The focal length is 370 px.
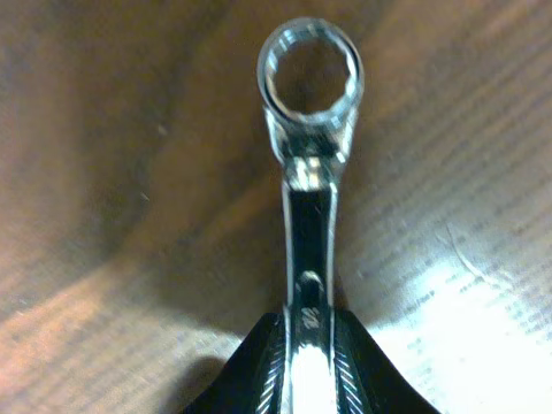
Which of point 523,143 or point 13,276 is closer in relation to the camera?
point 523,143

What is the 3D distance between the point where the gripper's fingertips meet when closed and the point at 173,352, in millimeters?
35

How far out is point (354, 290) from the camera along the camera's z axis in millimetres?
92

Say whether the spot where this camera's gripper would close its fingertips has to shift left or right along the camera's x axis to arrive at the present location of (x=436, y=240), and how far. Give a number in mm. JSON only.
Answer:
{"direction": "right", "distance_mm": 31}

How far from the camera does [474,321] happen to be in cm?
9.2

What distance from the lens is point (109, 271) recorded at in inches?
3.78

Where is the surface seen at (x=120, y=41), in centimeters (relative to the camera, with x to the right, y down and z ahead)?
(-3.2, -3.4, 7.8)

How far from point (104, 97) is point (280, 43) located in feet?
0.129

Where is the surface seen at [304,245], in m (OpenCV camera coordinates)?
(0.007, 0.009, 0.086)

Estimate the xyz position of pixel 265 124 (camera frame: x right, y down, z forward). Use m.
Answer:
(-0.002, -0.018, 0.081)

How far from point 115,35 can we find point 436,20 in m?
0.064

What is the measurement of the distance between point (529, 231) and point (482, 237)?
0.011 m

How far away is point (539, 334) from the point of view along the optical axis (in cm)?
9.2

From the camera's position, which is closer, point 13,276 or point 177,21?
point 177,21

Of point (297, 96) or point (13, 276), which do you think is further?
point (13, 276)

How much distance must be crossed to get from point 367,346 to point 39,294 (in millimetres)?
83

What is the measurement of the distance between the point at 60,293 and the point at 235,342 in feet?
0.152

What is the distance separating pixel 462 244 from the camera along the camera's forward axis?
85mm

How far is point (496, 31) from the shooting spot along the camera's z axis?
0.071 metres

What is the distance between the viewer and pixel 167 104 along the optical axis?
0.081 metres

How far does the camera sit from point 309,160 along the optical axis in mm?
79

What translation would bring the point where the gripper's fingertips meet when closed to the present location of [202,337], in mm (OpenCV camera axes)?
(-26, 0, 5)

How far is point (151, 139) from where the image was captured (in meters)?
0.084
